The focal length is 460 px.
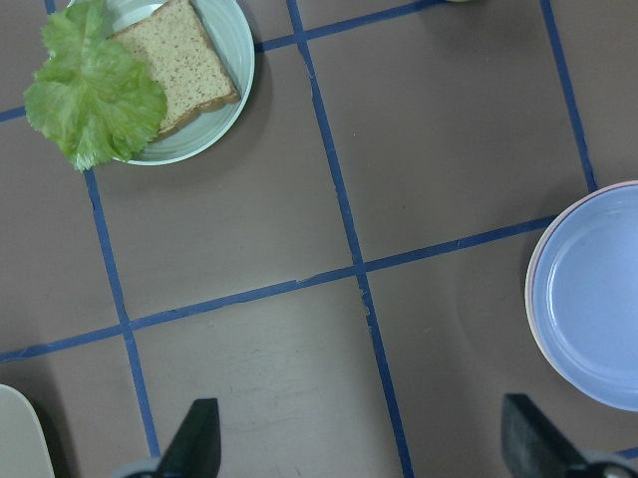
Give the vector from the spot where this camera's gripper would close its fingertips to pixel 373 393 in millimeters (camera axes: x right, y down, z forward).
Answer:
(39, 95, 299)

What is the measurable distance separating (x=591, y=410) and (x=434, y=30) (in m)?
0.408

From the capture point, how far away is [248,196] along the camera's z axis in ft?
1.532

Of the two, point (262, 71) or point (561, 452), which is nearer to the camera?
point (561, 452)

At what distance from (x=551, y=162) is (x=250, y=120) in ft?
0.995

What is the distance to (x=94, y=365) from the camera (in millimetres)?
469

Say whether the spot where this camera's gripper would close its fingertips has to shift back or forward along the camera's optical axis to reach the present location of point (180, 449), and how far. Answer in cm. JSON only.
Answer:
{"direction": "back", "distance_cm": 4.5}

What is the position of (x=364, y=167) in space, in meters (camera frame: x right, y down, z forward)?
(0.043, -0.074, 0.464)

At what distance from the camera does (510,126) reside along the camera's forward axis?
46.0 centimetres

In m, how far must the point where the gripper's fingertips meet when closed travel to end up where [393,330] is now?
0.307

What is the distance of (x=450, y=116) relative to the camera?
0.462 meters

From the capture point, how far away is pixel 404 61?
0.465 m

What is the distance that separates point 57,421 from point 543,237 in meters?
0.511

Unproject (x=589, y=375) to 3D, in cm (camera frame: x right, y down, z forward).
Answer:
(25.4, 12.8, 43.8)

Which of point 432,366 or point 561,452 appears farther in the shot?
point 432,366

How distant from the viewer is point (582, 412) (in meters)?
0.452

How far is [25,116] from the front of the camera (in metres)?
0.475

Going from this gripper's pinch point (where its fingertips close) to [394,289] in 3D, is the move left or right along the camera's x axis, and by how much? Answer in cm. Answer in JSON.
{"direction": "right", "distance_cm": 6.0}

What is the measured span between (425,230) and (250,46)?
247 millimetres

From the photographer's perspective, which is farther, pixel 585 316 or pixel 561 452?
pixel 585 316

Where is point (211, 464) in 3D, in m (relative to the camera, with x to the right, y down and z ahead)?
(-0.032, 0.066, 0.136)

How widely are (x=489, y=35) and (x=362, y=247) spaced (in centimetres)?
24.8

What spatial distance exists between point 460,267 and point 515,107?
0.556 ft

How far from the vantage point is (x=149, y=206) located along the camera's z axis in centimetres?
47.0

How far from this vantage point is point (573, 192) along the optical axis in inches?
18.01
